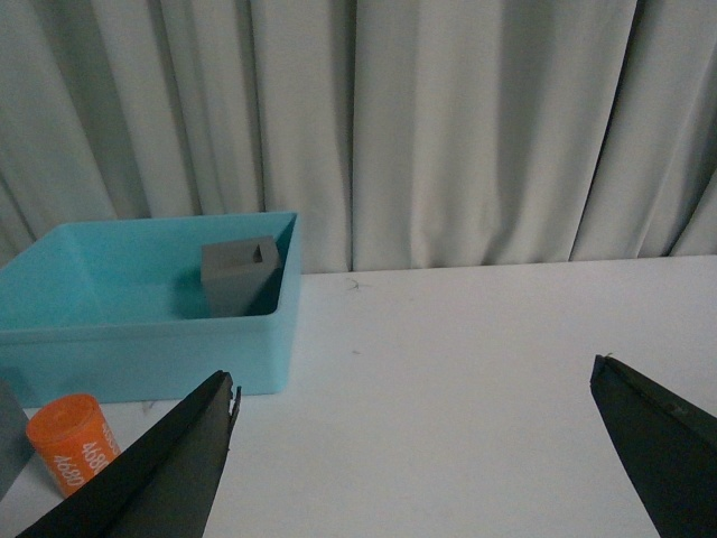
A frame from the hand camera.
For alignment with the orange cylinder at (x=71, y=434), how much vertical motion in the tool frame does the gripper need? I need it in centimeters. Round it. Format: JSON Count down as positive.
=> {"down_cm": 19}
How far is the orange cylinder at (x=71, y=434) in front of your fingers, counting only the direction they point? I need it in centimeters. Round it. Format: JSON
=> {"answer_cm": 14}
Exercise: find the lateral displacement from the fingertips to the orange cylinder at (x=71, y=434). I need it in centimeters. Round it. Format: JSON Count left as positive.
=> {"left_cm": 22}
